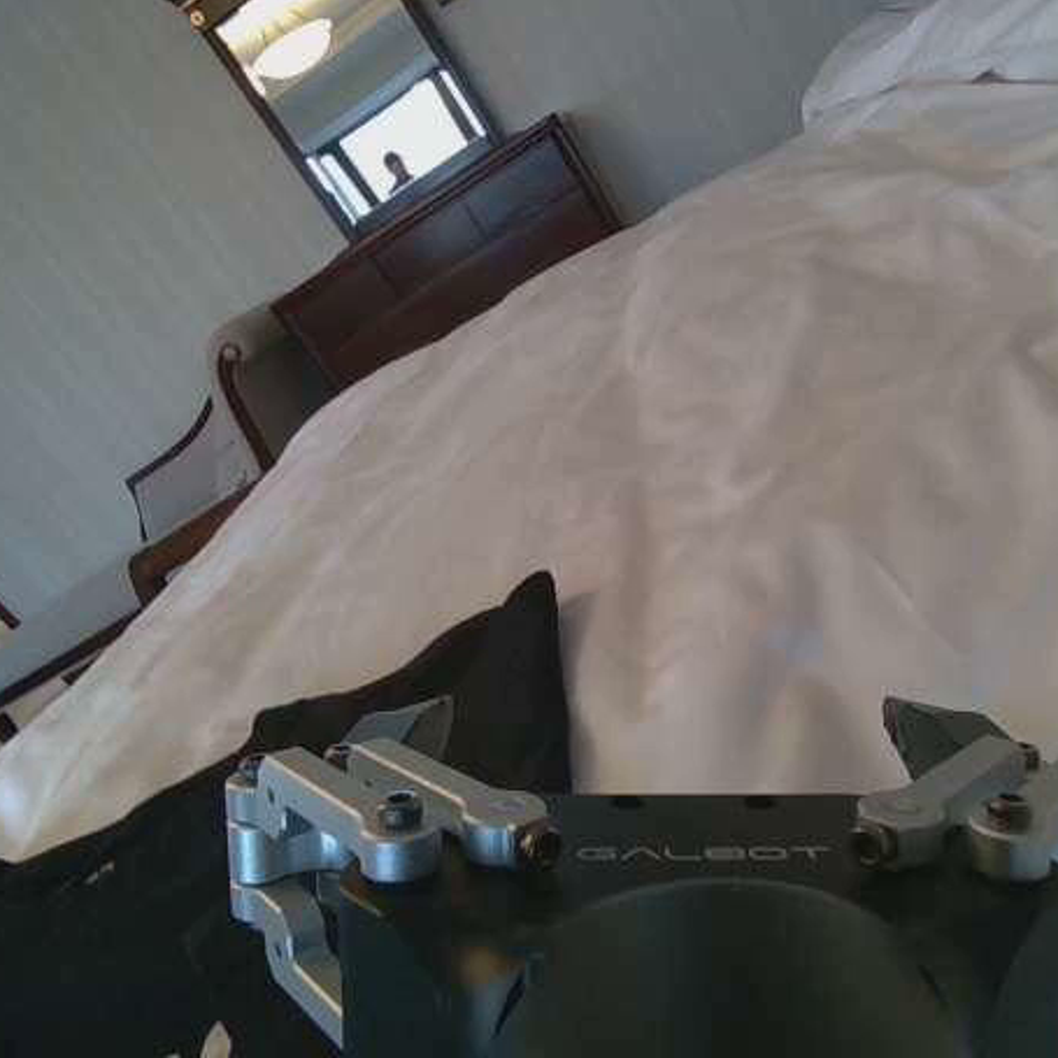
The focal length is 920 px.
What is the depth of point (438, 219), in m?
2.973
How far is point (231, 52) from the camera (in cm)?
316.4
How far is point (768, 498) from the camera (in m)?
0.378
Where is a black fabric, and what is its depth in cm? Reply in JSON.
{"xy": [91, 947], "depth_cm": 37.0}
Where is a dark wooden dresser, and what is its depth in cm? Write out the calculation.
Position in the image: (526, 208)
Edge pixels: (304, 344), (587, 170)
Apparent span = √((587 - 304)² + (344 - 170)²) = 332 px
Real span ≈ 113.3 cm
Distance from the camera = focal length · real span / apparent span = 920 · 113.3 / 332 = 314.0 cm
